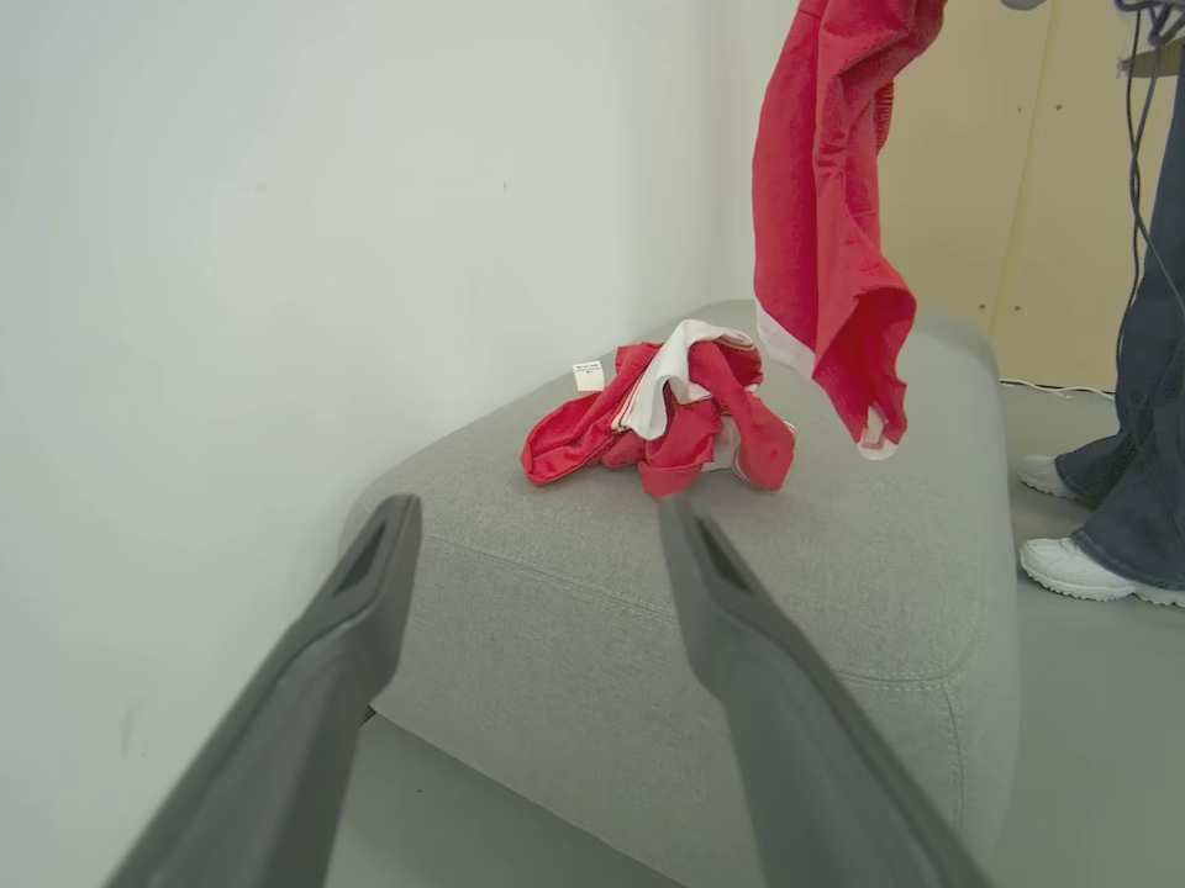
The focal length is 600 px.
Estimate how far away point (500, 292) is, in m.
0.75
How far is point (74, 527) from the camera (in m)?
0.42
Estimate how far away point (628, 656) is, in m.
0.39
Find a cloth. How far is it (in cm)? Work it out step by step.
Location: (720, 433)
Edge pixels: (545, 417), (762, 403)
Size in the image = √((762 − 545)² + (417 − 403)²) = 217 px
Physical size ≈ 17.4 cm
Depth = focal length × physical size / size in the image = 600 × 17.4 / 217 = 48.1 cm
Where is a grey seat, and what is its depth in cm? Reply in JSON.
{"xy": [544, 686], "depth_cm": 42.3}
